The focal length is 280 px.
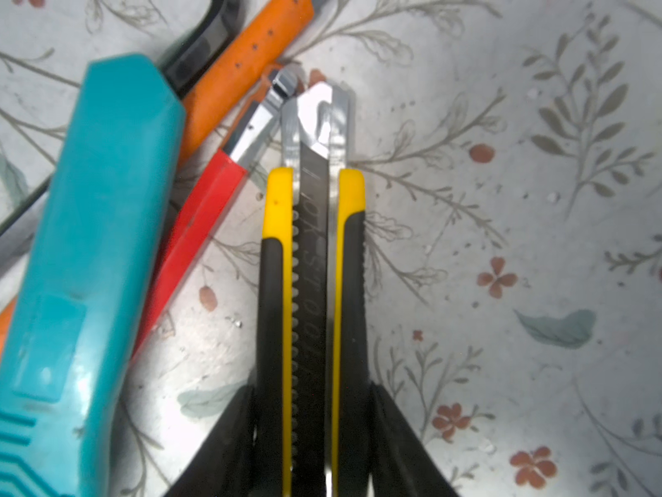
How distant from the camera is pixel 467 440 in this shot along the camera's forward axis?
0.105m

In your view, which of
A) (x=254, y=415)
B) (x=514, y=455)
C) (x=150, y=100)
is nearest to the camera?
(x=150, y=100)

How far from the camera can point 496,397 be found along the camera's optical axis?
10.3 centimetres

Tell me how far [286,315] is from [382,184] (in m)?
0.049

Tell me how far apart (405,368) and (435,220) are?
0.160ft

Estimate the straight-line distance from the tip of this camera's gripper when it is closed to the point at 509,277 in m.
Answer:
0.078

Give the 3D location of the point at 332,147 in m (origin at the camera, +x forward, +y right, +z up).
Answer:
(0.082, 0.000, 0.028)

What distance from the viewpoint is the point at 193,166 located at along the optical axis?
0.279 feet

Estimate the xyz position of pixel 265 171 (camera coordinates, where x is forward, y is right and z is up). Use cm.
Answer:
(8.7, -2.1, 2.3)

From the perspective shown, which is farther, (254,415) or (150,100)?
(254,415)

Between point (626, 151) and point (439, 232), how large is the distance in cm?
6.4

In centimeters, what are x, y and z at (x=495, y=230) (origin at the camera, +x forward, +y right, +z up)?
(9.5, 5.4, 0.6)

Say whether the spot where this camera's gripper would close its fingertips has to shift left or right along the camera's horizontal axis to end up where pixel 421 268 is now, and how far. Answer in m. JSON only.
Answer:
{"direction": "right", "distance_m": 0.037}

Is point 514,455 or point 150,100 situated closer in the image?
point 150,100

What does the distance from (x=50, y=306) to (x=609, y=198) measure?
167 millimetres

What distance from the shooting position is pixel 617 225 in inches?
3.88

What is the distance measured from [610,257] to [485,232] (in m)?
0.044

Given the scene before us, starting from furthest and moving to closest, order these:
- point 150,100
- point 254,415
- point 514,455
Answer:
point 514,455
point 254,415
point 150,100

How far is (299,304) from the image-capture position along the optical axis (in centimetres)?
8.1

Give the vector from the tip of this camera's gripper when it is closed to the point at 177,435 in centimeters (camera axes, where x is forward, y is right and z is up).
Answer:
(0.1, -4.7, -1.3)

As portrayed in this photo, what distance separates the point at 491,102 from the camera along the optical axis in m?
0.090

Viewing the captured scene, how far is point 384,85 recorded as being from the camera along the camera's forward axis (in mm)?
87

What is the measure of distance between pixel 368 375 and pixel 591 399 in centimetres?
8.7

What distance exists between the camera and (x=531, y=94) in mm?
91

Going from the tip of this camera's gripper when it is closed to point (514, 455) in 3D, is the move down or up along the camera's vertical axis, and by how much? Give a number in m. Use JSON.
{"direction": "down", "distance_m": 0.021}

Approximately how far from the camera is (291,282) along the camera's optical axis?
77 mm

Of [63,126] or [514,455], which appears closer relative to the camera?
[63,126]
